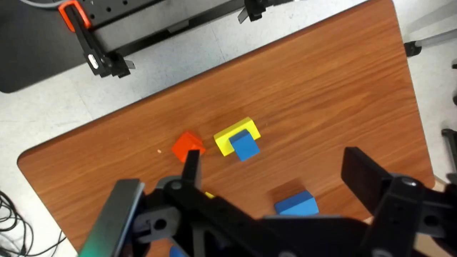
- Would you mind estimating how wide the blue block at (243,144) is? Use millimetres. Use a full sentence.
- The span of the blue block at (243,144) from edge to edge is 29 mm.
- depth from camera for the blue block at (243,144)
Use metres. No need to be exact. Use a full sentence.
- In camera coordinates, the blue block at (243,144) has a depth of 0.35 m.
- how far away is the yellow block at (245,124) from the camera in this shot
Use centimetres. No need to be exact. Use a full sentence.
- The range from the camera to the yellow block at (245,124) is 37 cm.
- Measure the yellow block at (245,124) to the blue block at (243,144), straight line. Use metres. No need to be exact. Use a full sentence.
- The distance separating the yellow block at (245,124) and the blue block at (243,144) is roughly 0.04 m.
